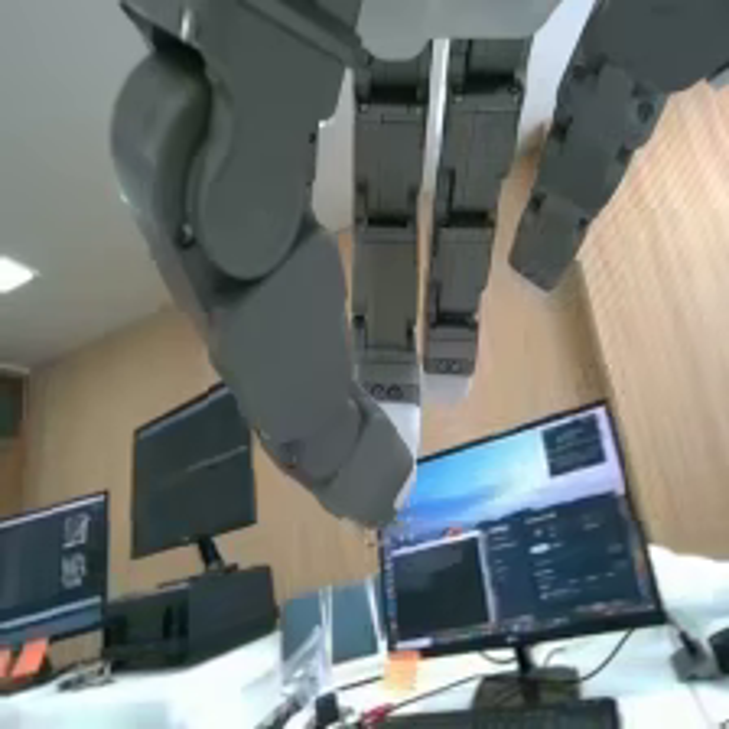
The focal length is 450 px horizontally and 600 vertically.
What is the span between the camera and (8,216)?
2674 millimetres

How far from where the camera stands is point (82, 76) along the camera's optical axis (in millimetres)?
2079

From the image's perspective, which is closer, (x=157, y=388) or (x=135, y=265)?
(x=135, y=265)

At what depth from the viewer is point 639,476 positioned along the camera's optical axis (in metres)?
2.12

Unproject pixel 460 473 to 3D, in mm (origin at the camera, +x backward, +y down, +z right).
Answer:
(-993, 185, 203)

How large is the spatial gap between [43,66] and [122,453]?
2308 millimetres

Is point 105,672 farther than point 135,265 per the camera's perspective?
No

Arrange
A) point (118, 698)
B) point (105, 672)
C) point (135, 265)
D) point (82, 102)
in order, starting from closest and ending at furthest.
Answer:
point (118, 698) < point (105, 672) < point (82, 102) < point (135, 265)

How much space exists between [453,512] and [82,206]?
9.133ft

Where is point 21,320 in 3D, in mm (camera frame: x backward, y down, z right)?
(-3539, -257, -2788)

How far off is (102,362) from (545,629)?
4054 millimetres

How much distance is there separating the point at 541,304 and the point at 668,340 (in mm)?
660

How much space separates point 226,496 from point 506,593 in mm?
728

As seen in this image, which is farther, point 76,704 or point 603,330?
point 603,330

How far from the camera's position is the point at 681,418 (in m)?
2.12

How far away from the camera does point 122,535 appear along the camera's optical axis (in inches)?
135.09

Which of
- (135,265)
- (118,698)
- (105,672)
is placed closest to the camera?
(118,698)

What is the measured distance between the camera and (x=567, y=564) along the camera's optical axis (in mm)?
856

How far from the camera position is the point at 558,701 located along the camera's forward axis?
30.41 inches

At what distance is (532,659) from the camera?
0.94m

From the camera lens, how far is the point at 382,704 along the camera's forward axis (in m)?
1.01

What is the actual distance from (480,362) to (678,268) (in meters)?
1.07

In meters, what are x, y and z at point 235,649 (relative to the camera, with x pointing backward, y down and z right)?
(-1.097, 0.534, -0.330)
